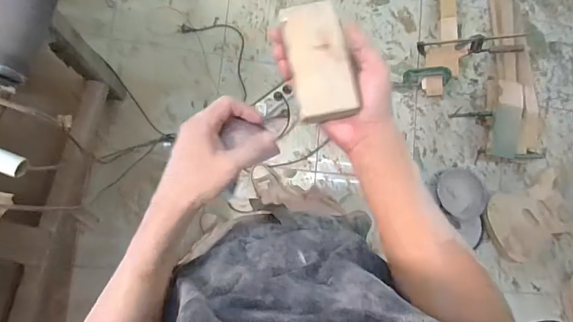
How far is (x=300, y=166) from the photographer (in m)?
1.403

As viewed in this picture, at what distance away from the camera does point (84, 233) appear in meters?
1.225

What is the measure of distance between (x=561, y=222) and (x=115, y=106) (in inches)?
69.86

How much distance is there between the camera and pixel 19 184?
2.149 ft

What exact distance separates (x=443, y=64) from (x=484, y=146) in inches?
13.99

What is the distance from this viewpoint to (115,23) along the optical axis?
4.343ft

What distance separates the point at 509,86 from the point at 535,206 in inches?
19.28

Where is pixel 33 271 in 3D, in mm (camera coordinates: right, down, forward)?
(-704, 306, 1046)

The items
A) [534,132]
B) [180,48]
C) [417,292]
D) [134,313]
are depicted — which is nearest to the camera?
[134,313]

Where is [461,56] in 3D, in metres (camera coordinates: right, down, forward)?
(0.652, -0.389, 1.374)

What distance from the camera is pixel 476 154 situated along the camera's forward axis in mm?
1519

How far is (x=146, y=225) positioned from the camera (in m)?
0.370

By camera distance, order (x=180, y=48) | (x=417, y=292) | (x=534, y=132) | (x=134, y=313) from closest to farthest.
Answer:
(x=134, y=313)
(x=417, y=292)
(x=180, y=48)
(x=534, y=132)

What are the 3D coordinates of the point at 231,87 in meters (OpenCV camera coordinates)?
(-0.205, -0.276, 1.393)

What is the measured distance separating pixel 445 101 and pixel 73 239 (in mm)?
1468

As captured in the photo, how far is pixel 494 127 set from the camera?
1.416 metres

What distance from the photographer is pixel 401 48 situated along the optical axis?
149.3 centimetres

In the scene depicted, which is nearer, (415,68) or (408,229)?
(408,229)

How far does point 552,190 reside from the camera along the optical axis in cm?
152.8

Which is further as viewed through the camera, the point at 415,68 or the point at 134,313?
the point at 415,68

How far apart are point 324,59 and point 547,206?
1.528 m

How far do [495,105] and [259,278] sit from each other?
57.29 inches

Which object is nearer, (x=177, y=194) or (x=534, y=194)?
(x=177, y=194)
